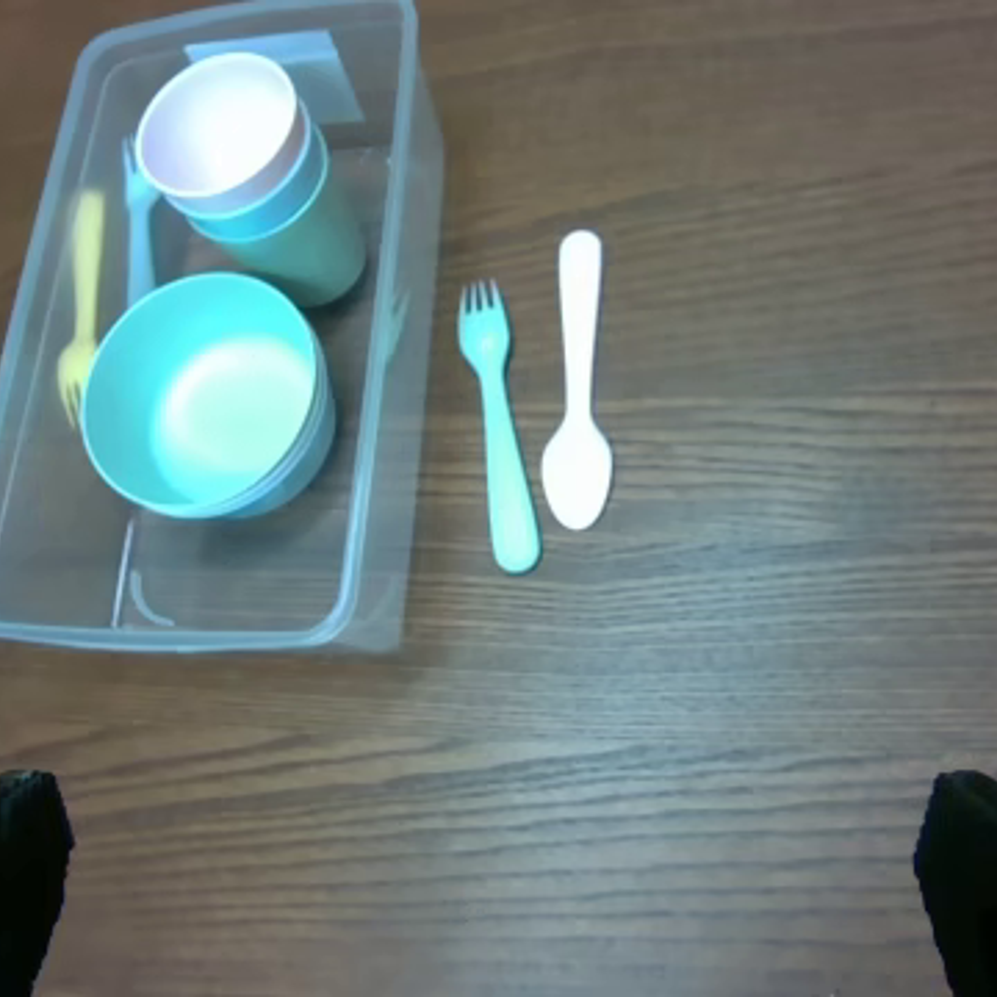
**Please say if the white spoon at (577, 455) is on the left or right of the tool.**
right

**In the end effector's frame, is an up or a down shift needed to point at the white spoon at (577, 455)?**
down

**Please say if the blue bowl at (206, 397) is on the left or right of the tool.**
left

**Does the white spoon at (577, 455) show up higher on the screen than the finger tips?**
yes

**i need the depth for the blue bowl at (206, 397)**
~47.4 centimeters

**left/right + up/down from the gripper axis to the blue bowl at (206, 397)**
14.7 centimeters to the left; 7.9 centimeters down

